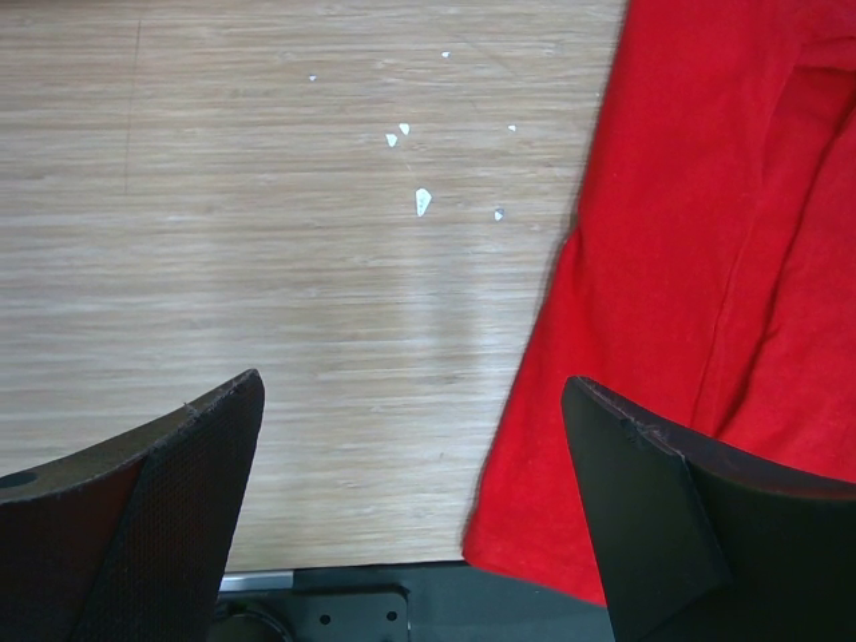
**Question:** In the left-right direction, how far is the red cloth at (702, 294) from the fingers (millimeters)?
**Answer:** Probably 174 millimeters to the right.

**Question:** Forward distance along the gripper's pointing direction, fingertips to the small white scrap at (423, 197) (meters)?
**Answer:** 0.180 meters forward.

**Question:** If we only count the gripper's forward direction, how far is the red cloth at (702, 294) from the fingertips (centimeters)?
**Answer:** It's 13.7 centimeters.

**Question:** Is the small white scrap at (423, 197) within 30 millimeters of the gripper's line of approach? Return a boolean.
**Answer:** False

